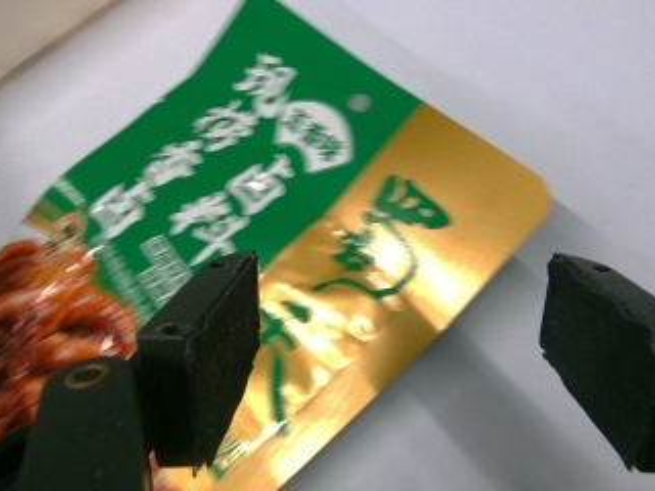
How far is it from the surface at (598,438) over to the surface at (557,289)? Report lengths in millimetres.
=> 67 millimetres.
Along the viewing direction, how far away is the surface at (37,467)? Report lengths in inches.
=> 2.0 inches.
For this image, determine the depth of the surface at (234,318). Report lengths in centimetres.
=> 8.3 centimetres.
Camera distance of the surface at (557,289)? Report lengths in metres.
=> 0.089 metres.
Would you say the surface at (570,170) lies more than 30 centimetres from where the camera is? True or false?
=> False.
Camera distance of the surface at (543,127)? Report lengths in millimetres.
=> 166 millimetres.
